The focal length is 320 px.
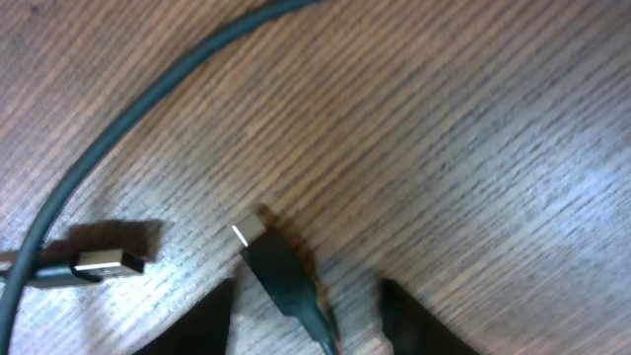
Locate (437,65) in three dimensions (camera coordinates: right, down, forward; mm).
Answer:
(34, -30, 87)

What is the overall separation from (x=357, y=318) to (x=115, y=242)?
0.077 meters

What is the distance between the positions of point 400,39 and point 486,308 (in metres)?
0.087

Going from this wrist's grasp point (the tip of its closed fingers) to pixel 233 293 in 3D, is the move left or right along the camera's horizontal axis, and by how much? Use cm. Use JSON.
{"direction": "left", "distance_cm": 2.1}

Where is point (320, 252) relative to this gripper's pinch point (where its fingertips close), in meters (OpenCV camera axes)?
(0.003, -0.012, 0.002)

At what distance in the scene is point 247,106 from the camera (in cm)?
8.8

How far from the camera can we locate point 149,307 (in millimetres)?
99

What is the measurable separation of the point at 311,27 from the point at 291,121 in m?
0.025

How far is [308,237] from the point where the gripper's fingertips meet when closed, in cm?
1.7

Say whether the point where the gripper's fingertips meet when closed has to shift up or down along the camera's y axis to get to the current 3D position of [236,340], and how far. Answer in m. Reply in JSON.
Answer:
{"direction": "down", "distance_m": 0.018}

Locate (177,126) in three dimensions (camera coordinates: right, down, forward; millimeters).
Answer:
(-37, -14, 89)

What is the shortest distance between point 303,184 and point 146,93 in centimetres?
4.9

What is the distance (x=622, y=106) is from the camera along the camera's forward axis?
0.090 meters

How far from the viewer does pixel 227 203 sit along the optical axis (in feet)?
0.306

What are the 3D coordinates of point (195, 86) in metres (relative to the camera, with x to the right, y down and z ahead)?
(-0.032, -0.025, 0.087)

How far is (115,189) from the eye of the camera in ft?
0.301

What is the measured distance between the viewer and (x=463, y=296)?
0.101 metres

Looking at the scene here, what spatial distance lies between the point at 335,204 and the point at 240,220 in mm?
28

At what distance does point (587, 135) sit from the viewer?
0.299ft

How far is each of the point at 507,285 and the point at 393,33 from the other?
84 millimetres

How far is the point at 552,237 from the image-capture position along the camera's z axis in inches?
3.82

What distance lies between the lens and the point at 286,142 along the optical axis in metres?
0.090
